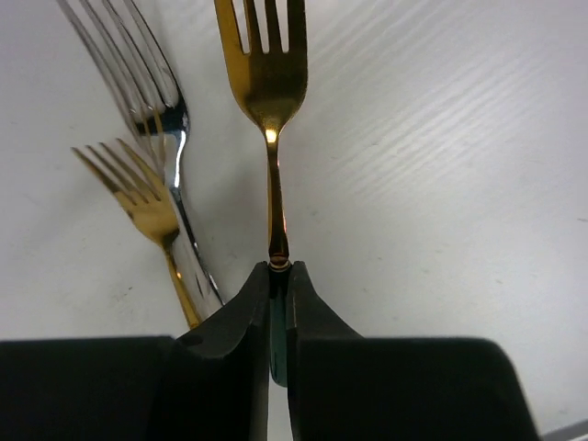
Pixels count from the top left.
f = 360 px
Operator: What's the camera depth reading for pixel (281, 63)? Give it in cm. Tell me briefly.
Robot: Estimated at 11.2 centimeters.
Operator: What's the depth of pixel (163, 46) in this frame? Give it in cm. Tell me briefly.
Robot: Around 13.2 centimeters.
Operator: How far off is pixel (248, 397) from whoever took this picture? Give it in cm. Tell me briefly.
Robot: 5.8 centimeters or so.
